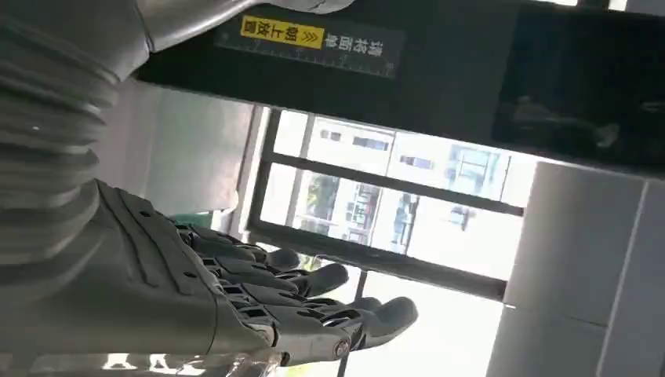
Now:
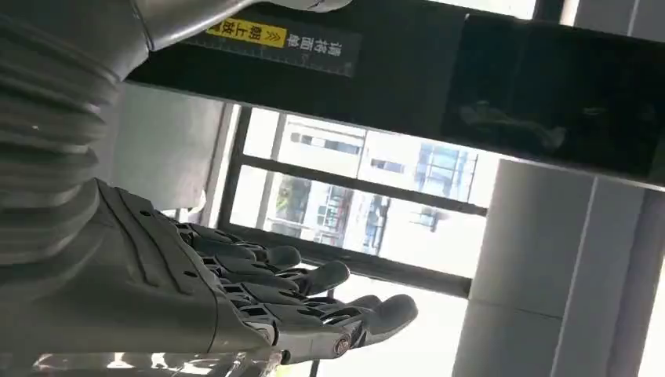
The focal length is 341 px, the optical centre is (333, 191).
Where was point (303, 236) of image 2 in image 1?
[330, 233]
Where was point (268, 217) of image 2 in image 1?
[297, 214]
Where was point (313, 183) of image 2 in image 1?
[341, 180]
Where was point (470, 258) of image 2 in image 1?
[505, 259]
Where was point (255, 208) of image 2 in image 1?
[284, 205]
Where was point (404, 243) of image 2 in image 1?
[433, 242]
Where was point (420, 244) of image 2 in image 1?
[450, 243]
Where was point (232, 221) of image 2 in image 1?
[262, 218]
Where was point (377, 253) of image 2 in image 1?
[405, 251]
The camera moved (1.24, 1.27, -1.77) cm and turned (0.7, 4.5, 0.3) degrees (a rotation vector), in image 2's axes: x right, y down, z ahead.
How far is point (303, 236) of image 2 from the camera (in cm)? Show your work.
Match in image 1: (330, 233)
Lens distortion: small
Without the rotation = (330, 233) rotated by (-0.7, -4.5, -0.3) degrees = (303, 237)
Parallax in y = 237 - 236 = 1 px, too small to triangulate
Depth by eye ≈ 228.0 cm
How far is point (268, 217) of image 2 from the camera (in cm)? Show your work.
Match in image 1: (297, 214)
Lens distortion: small
Without the rotation = (297, 214) rotated by (-0.7, -4.5, -0.3) degrees = (270, 219)
Parallax in x = 270 - 268 = 2 px, too small to triangulate
Depth by eye ≈ 230.0 cm
